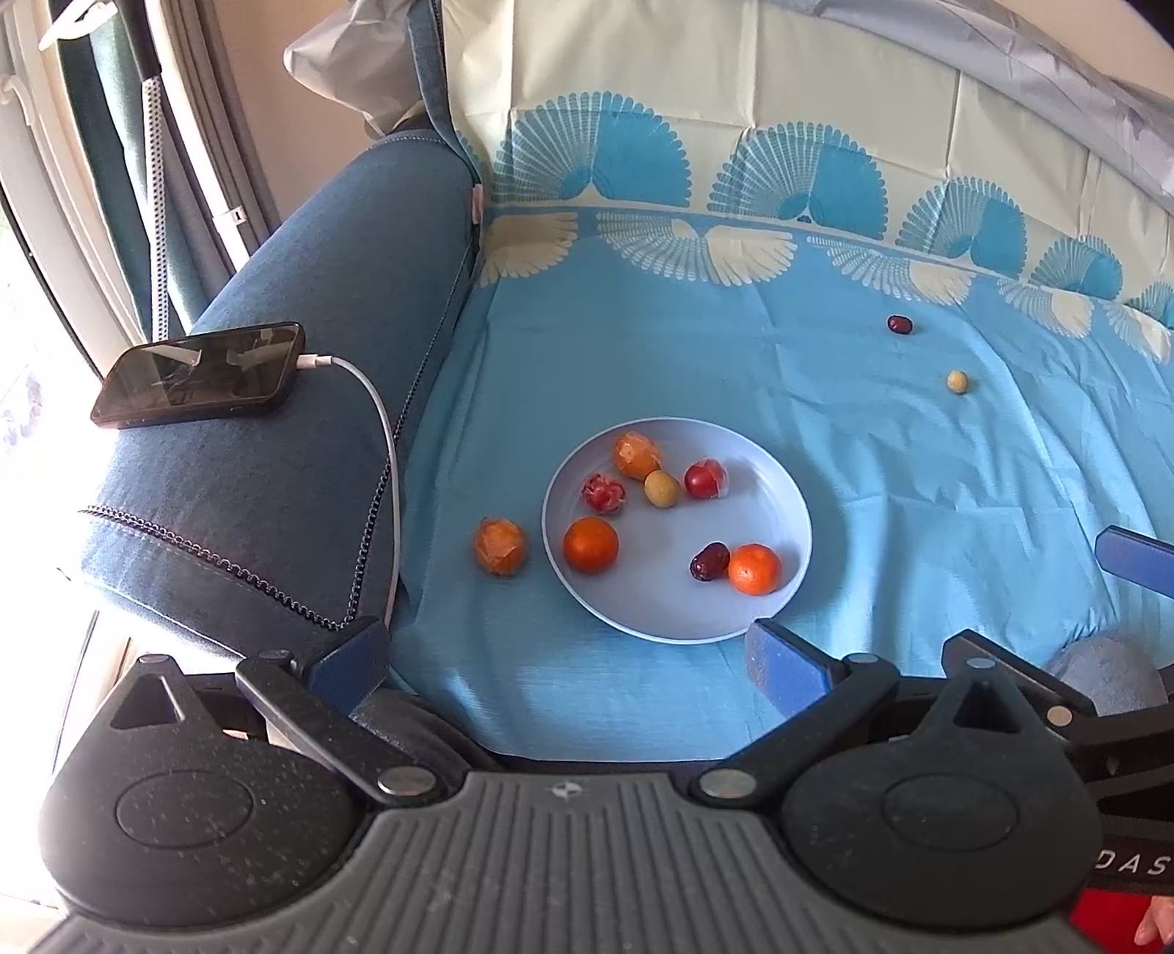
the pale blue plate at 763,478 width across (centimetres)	19.8
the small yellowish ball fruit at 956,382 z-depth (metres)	0.482
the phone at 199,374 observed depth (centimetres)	28.8
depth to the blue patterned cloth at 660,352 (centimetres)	53.6
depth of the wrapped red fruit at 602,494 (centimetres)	39.8
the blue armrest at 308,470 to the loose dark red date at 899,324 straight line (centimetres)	61.9
